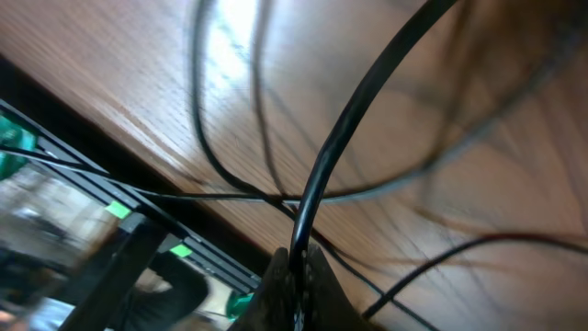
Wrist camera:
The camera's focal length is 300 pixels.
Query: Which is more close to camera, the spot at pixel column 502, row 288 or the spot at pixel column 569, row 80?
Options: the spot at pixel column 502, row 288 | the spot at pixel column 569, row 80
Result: the spot at pixel column 569, row 80
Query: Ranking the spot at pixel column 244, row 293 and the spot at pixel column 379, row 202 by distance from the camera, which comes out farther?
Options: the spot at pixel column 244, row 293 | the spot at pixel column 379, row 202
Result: the spot at pixel column 244, row 293
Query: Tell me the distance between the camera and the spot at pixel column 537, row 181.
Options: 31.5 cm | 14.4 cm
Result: 14.4 cm
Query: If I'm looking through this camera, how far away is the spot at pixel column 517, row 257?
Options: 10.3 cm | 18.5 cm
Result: 18.5 cm
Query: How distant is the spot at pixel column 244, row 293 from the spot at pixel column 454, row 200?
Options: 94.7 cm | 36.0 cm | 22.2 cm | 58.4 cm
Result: 22.2 cm
